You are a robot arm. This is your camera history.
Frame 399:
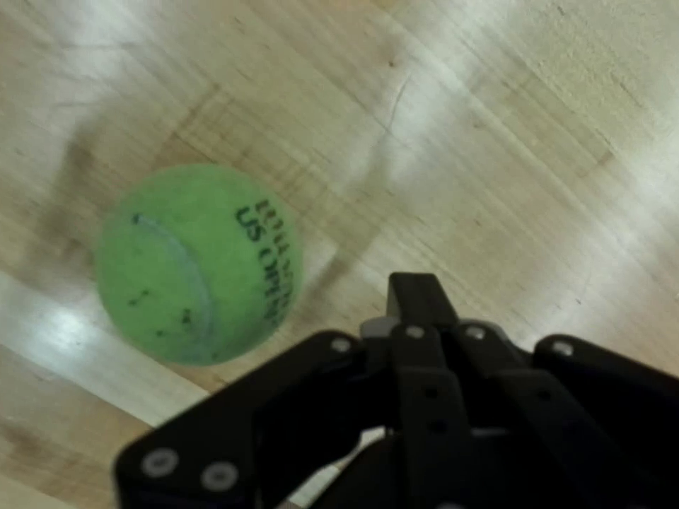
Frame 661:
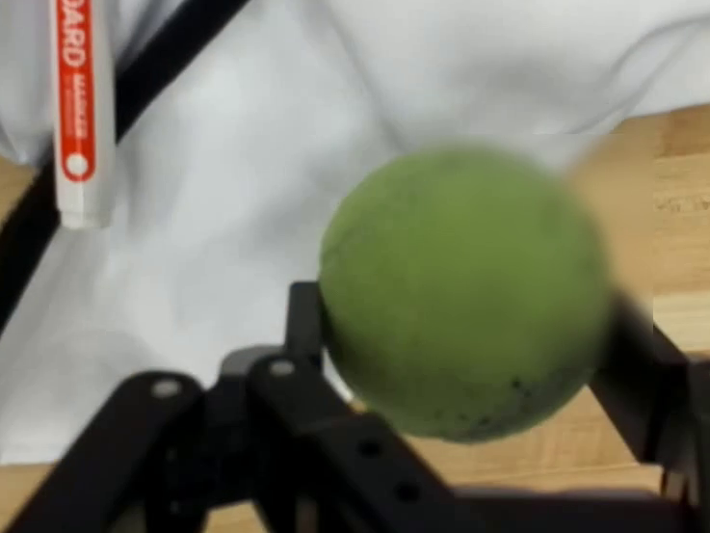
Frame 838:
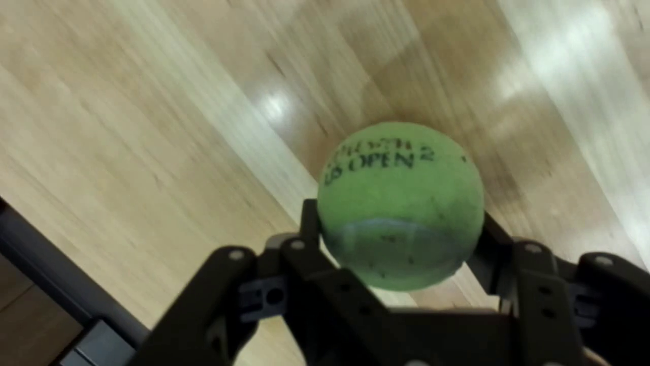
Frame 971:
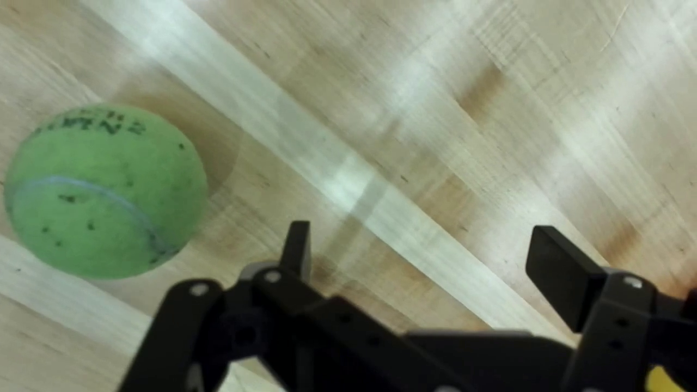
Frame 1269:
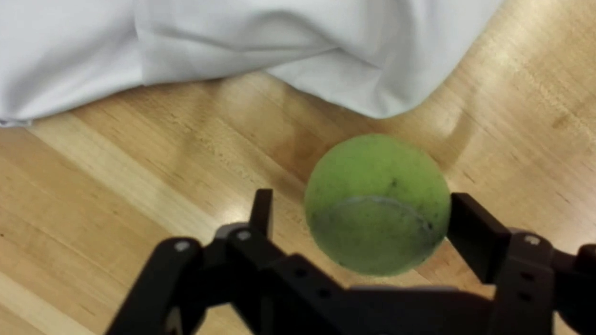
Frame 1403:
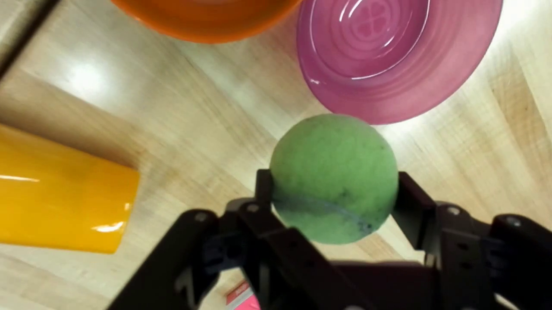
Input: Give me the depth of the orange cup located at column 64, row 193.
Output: 0.201 meters
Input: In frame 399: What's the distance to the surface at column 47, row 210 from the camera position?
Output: 0.190 meters
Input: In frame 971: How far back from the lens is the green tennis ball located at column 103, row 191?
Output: 0.121 meters
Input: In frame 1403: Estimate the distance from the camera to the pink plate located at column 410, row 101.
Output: 0.214 meters
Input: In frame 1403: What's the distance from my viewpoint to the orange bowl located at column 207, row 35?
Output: 0.157 meters
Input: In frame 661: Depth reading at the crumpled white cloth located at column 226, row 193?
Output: 0.208 meters
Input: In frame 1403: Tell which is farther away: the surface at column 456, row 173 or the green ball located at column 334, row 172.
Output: The surface at column 456, row 173
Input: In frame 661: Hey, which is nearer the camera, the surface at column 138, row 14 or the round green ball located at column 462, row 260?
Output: The round green ball located at column 462, row 260
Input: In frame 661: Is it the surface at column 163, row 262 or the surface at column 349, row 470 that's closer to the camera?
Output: The surface at column 349, row 470
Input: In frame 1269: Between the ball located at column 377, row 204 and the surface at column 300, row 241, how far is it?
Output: 0.094 meters
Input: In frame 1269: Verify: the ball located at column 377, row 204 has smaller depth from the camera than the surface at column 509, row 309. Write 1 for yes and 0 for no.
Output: 0
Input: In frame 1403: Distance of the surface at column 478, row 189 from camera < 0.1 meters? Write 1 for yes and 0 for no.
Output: 0
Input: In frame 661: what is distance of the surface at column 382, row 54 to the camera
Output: 0.178 meters
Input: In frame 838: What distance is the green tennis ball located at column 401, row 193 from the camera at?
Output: 0.117 meters
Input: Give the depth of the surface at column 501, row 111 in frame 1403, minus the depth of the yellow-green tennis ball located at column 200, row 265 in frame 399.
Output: 0.136 meters
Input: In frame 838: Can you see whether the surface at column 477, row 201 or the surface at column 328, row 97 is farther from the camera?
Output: The surface at column 328, row 97
